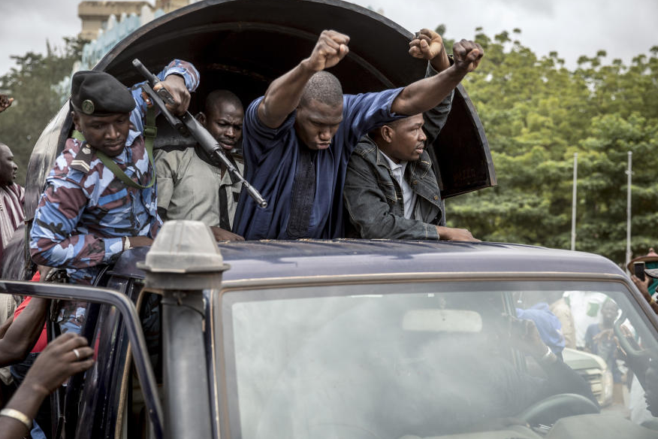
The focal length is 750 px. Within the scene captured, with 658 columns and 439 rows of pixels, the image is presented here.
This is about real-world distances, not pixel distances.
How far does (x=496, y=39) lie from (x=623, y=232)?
44.5 feet

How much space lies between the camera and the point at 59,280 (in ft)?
10.6

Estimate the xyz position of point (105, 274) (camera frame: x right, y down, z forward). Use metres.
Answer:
(-0.81, 0.20, 2.72)

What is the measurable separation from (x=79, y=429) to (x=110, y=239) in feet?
2.99

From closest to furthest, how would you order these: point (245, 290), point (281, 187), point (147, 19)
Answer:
point (245, 290)
point (281, 187)
point (147, 19)

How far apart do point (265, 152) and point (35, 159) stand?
1315 mm

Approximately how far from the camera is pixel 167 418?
1.65 meters

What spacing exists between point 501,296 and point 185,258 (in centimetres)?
102

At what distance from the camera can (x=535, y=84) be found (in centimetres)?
3642

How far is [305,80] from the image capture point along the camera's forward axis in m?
3.25

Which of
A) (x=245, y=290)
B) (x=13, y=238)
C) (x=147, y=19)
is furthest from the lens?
(x=147, y=19)

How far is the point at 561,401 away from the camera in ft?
7.11

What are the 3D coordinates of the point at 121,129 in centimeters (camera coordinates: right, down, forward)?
(-87, -38, 314)

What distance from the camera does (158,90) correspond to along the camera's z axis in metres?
3.61

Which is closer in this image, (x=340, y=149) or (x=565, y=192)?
(x=340, y=149)

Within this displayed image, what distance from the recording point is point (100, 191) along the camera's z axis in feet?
10.2

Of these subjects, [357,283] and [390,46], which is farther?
[390,46]

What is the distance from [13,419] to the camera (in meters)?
1.95

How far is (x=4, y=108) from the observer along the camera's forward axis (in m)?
3.95

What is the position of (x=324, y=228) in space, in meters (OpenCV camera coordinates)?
(-0.03, 0.05, 3.94)

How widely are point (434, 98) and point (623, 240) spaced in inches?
1062

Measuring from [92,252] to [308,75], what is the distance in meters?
1.16

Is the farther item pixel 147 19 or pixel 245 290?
pixel 147 19
